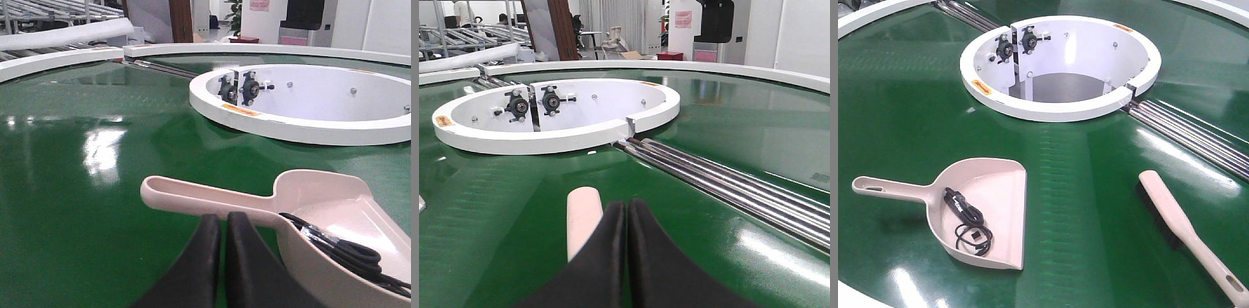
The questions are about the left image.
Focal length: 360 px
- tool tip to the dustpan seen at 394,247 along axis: 21cm
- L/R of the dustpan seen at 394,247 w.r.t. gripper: right
